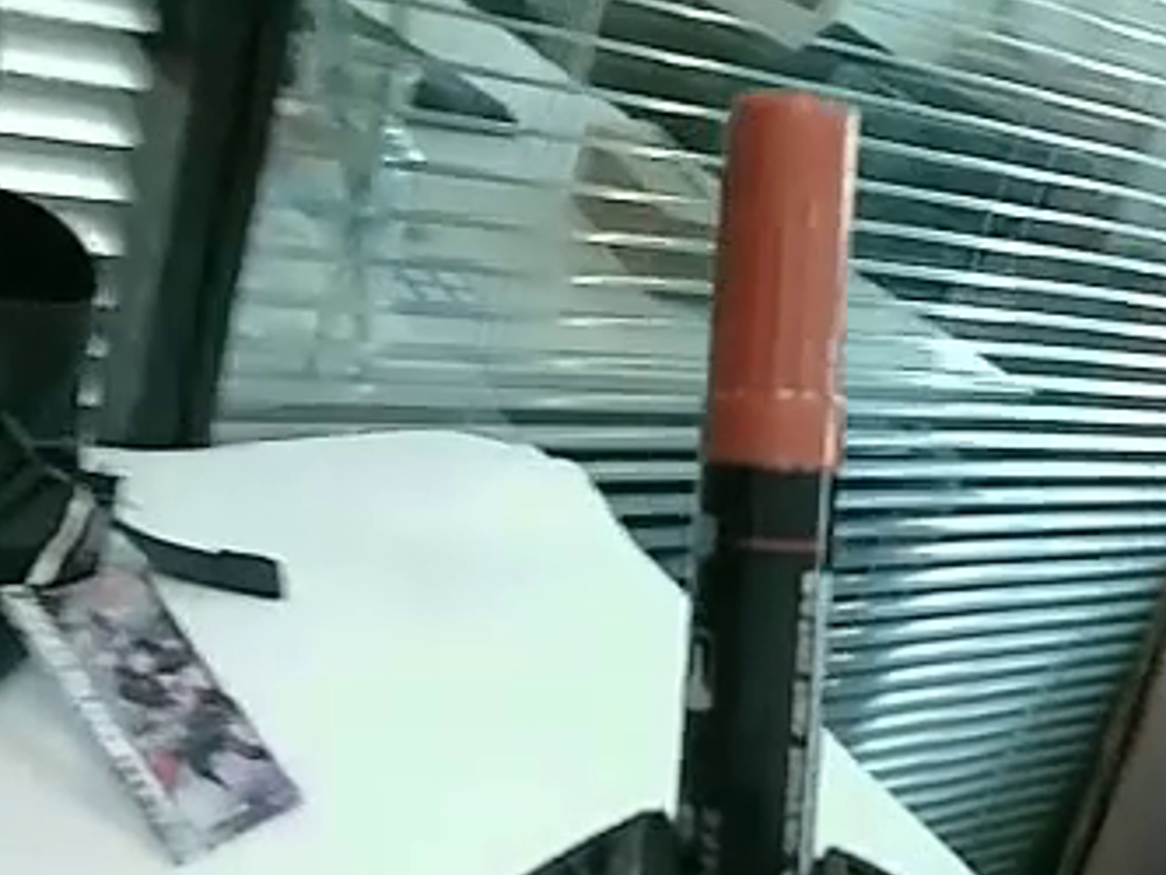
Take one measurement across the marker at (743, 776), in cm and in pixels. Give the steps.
Real size ≈ 1.1 cm
Opposite edges: (681, 772), (817, 781)
Size in pixels = √((817 - 681)² + (781 - 772)²) = 136 px
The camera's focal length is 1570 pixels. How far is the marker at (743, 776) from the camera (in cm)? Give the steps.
Distance = focal length · real size / size in pixels = 1570 · 1.1 / 136 = 12.7 cm
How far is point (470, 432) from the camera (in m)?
0.740
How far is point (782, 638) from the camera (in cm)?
12.9
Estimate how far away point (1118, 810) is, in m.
1.179
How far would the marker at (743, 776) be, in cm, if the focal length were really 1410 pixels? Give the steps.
Distance = focal length · real size / size in pixels = 1410 · 1.1 / 136 = 11.4 cm
